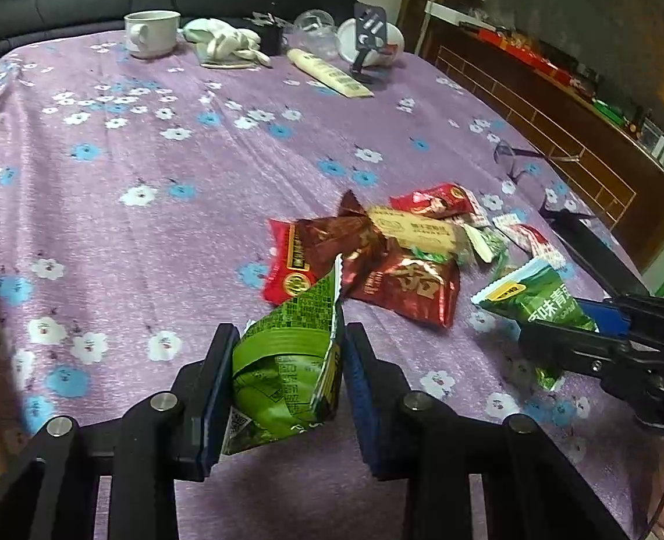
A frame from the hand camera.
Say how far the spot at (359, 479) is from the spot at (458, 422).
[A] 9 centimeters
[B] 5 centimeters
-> A
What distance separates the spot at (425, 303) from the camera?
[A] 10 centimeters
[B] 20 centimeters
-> B
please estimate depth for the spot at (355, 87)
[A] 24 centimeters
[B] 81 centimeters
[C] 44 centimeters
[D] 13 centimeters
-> C
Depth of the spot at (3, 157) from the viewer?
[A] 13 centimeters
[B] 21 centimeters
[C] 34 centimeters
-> B
